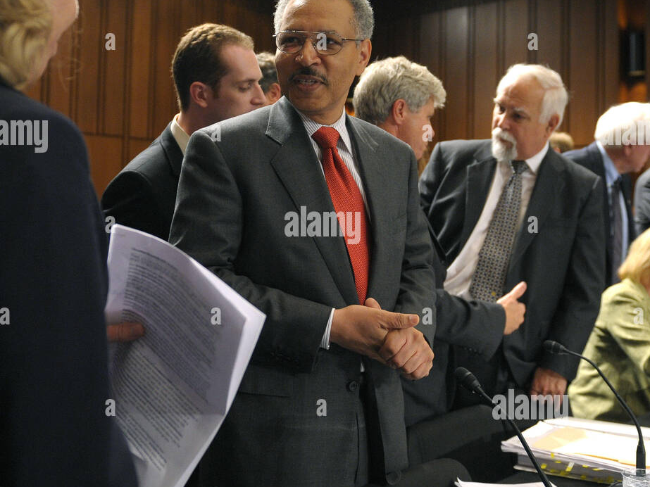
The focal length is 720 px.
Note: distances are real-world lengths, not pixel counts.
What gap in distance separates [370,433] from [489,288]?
1088 mm

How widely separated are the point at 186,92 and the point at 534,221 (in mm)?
1278

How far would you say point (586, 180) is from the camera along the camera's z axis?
2.62 metres

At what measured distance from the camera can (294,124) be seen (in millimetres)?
1691

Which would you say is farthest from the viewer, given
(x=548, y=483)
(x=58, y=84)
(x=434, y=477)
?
(x=58, y=84)

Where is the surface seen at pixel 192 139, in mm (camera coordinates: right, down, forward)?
(-299, -234, 1622)

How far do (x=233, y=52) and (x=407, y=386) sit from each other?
4.07ft

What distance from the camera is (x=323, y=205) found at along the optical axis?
5.30ft

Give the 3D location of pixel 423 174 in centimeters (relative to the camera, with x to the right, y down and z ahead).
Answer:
(41, -28, 298)

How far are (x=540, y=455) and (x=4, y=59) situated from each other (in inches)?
58.2

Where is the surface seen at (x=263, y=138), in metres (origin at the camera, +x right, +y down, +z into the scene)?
(-0.14, -0.24, 1.65)

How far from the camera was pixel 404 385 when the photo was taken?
2028 mm

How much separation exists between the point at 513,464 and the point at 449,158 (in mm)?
1297

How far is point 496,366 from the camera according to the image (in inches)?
95.3

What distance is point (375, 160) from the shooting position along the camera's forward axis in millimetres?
1770

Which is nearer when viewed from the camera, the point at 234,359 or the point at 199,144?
the point at 234,359

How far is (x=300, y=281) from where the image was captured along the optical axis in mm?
1569

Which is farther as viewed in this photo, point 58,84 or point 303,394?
point 58,84

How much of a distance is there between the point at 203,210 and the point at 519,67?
68.6 inches

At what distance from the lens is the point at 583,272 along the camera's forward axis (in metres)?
2.51

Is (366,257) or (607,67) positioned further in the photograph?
(607,67)

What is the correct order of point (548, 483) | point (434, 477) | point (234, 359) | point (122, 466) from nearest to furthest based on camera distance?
point (122, 466) < point (234, 359) < point (548, 483) < point (434, 477)

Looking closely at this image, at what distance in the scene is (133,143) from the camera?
27.5ft
